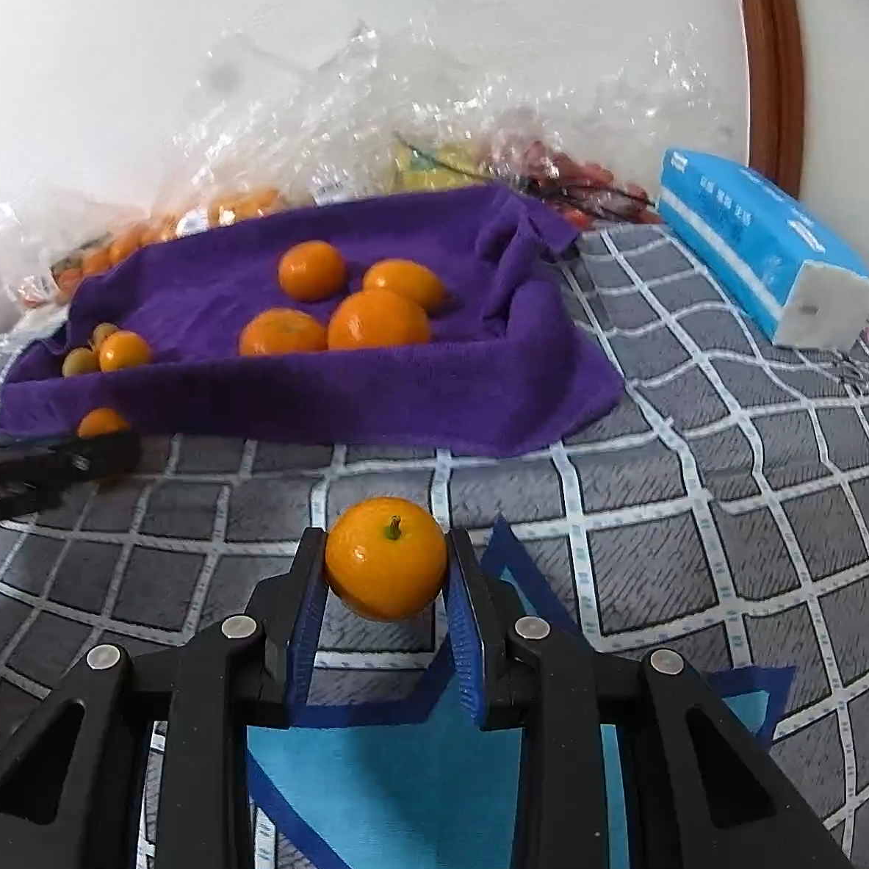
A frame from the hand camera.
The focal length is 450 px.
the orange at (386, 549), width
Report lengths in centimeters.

2.9

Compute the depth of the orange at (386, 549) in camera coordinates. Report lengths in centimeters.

9.8

